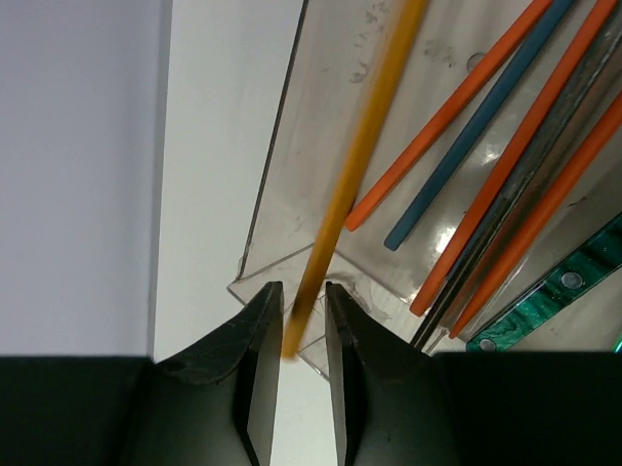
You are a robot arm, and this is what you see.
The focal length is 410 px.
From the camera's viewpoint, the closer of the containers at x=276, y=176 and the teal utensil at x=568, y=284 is the teal utensil.
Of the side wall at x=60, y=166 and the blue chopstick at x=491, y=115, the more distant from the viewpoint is the side wall.
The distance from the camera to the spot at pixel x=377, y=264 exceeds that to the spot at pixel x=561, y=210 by 2.3 inches.
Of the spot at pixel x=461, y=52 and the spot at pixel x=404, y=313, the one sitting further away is the spot at pixel x=404, y=313.
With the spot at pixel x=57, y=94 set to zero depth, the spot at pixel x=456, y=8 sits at -4.3 inches.
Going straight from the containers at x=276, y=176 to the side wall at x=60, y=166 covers 6.7 inches.
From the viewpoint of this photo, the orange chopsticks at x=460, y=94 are 6.0 inches away.
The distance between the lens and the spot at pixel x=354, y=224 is 8.0 inches.
